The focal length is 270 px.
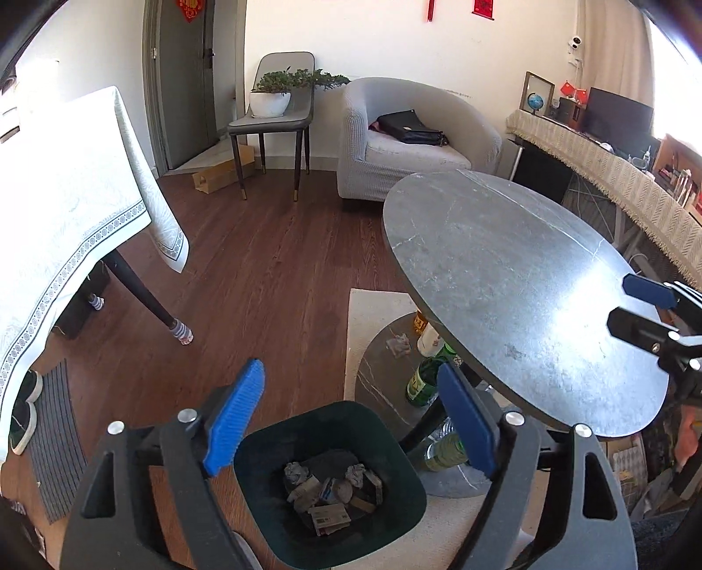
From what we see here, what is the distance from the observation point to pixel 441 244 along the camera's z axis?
0.25m

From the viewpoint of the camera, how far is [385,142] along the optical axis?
105.9 centimetres

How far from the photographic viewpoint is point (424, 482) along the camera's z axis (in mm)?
403

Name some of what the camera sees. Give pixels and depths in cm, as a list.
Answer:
- low grey shelf [377,373]: 56.9 cm
- printed card [331,517]: 41.0 cm
- white bottle [428,342]: 56.9 cm

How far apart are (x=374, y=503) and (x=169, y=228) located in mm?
723

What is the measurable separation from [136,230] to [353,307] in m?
0.67

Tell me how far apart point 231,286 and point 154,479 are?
0.70 m

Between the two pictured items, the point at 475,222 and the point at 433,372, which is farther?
the point at 433,372

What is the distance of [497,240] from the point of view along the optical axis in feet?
0.88

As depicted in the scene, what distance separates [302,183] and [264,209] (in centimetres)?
35.8

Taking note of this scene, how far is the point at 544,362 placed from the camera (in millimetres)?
159

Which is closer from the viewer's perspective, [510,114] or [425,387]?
[425,387]

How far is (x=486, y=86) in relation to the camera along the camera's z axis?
3.802 feet

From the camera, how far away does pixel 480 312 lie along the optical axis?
0.19 m

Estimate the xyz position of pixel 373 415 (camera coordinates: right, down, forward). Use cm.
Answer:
(3.5, 17.7, 35.5)

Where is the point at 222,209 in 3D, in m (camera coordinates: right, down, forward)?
(-0.671, -0.432, 1.283)

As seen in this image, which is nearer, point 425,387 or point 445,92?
point 425,387

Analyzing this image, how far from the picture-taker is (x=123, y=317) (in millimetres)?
749
